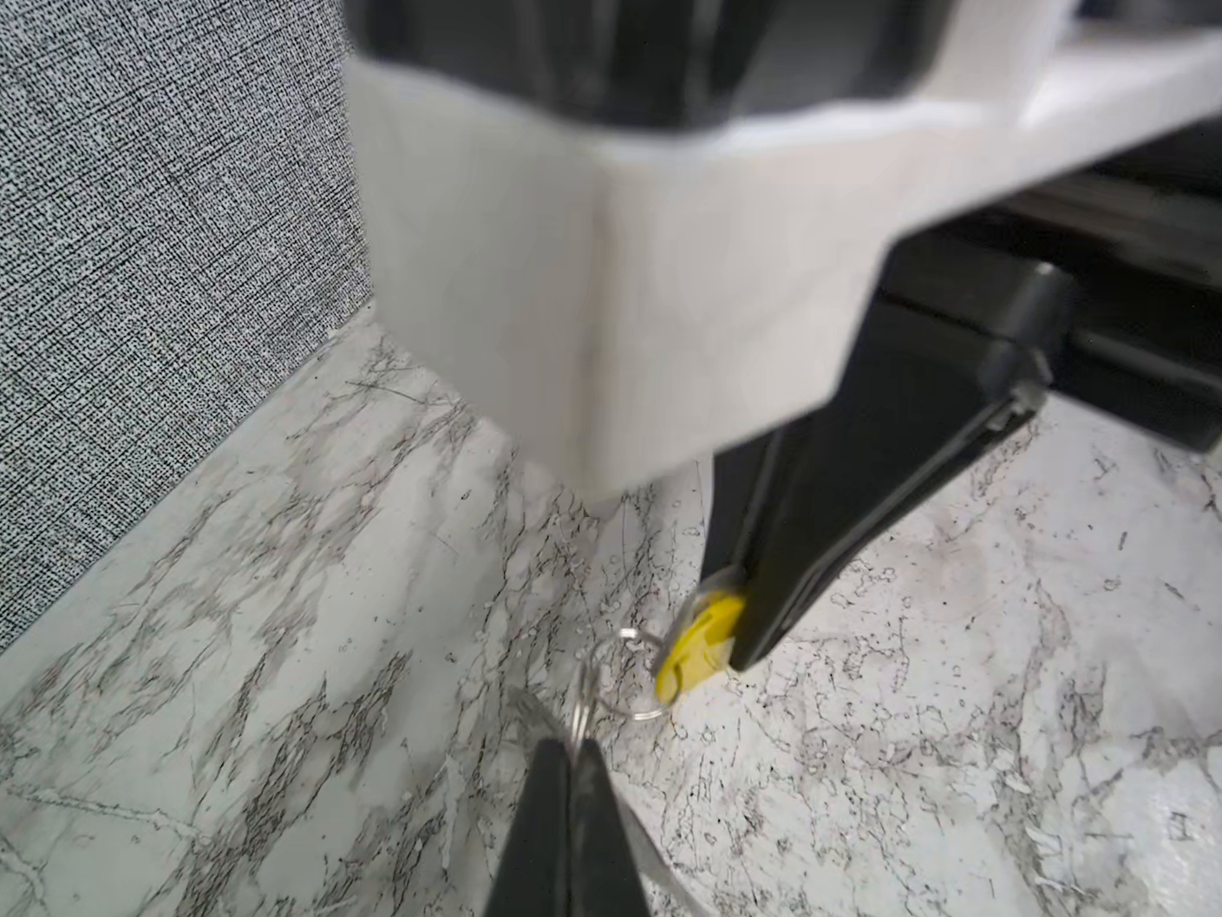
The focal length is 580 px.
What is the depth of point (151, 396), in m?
0.54
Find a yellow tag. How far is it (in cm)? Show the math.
Position in the image: (702, 649)
Edge pixels: (660, 701), (744, 602)
Size in pixels = sqrt((744 - 660)**2 + (701 - 602)**2) = 130 px
Physical size ~ 2.6 cm
Depth = focal length * physical size / size in pixels = 580 * 2.6 / 130 = 11.6 cm
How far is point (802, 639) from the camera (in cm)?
30.5
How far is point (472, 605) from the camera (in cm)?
36.9
